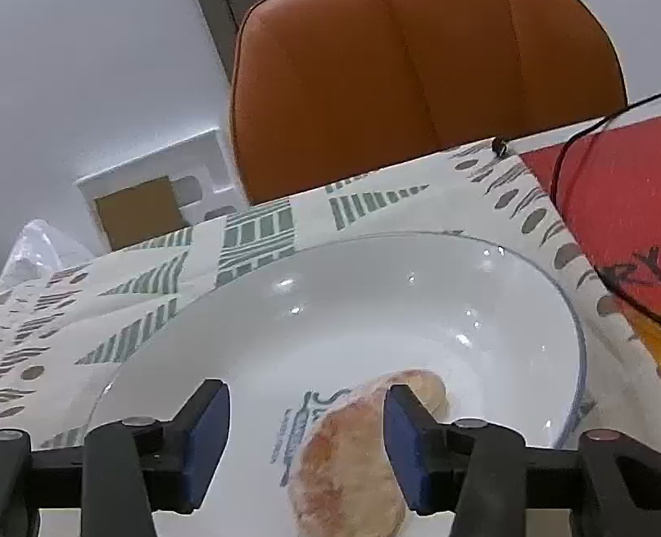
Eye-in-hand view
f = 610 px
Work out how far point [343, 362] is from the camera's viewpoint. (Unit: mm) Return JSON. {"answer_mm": 290}
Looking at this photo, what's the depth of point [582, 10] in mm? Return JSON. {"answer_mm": 645}
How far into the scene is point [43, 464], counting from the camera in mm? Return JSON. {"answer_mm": 84}
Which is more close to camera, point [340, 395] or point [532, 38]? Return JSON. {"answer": "point [340, 395]"}
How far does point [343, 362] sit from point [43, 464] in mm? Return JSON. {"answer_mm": 213}
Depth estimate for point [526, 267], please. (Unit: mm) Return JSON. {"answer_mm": 252}
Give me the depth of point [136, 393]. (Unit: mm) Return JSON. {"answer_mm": 273}
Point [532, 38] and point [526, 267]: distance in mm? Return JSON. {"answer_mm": 536}
